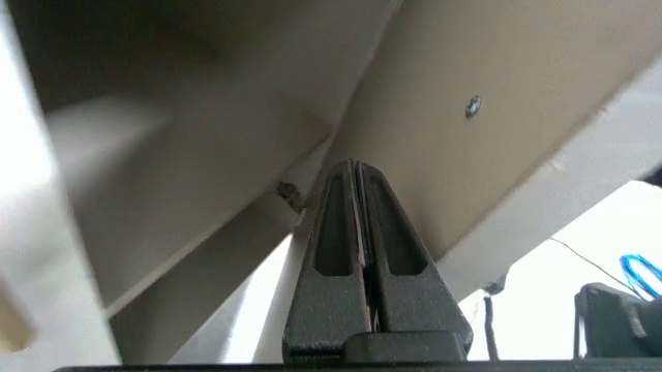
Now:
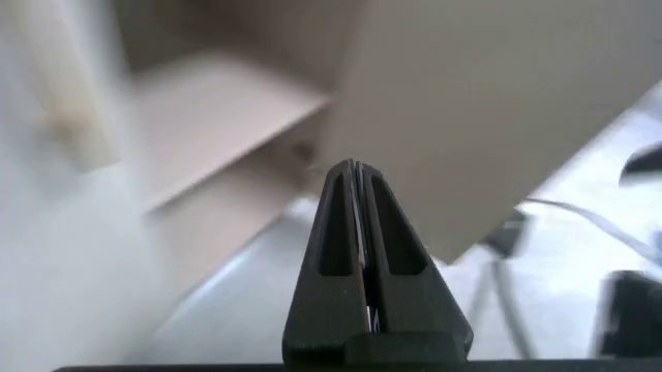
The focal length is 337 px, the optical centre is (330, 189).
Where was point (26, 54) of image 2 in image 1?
out of view
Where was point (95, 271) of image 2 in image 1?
out of view
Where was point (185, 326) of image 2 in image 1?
out of view
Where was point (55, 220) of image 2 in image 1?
out of view
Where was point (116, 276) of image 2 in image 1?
out of view
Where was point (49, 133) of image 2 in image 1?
out of view
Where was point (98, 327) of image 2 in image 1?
out of view
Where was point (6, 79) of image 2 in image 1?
out of view
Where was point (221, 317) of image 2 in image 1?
out of view
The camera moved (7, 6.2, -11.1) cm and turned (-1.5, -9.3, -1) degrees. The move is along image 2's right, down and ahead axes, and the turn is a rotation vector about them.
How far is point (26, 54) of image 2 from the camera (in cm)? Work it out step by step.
In image 1: out of view, so can't triangulate
Depth by eye ≈ 19.1 cm
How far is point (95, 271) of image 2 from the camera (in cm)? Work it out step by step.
In image 1: out of view, so can't triangulate
Depth by eye ≈ 35.1 cm
